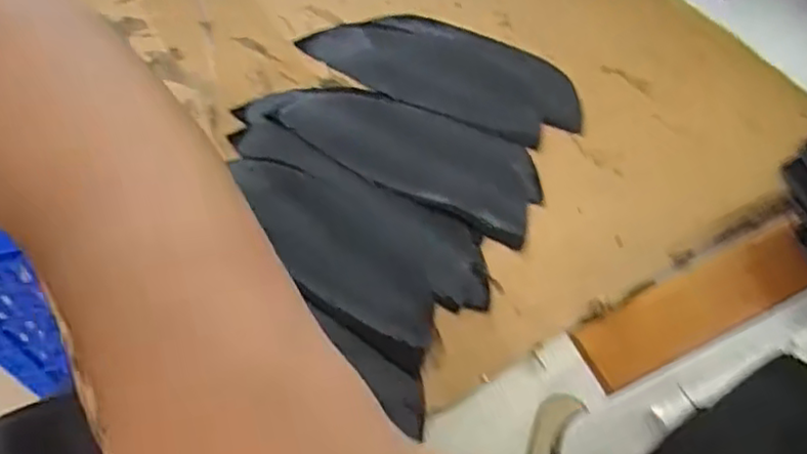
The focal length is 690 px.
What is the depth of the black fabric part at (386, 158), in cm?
32.9
